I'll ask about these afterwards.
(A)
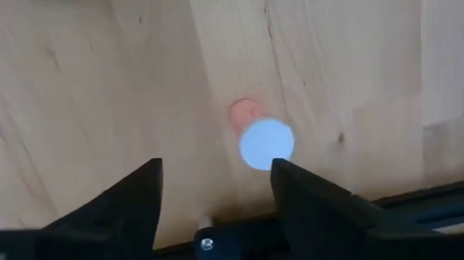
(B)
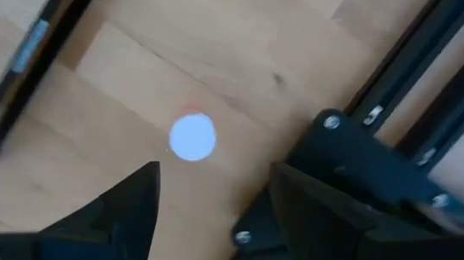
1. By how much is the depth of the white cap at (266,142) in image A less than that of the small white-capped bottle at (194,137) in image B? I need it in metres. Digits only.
0.02
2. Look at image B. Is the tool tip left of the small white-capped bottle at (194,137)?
Nope
